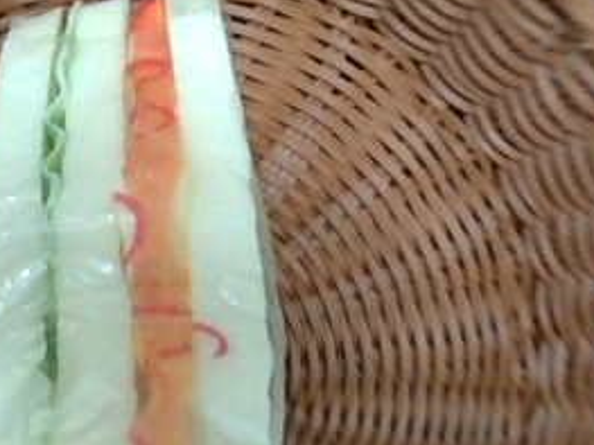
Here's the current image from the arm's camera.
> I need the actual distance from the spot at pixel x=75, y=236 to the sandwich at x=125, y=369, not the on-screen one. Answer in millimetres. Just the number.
25
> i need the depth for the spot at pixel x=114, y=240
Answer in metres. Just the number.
0.144
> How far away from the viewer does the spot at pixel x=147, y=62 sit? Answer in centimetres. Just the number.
15.9
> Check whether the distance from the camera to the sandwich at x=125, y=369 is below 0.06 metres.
No
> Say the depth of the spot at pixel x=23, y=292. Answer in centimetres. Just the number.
14.0
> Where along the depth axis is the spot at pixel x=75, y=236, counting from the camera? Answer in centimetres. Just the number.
14.4
